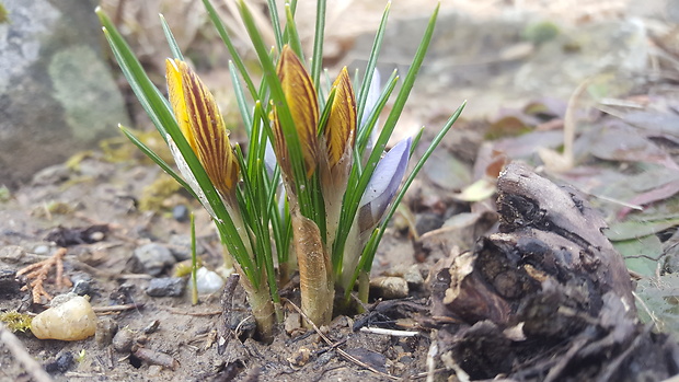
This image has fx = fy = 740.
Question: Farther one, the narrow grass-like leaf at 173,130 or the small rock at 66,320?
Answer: The small rock, by depth.

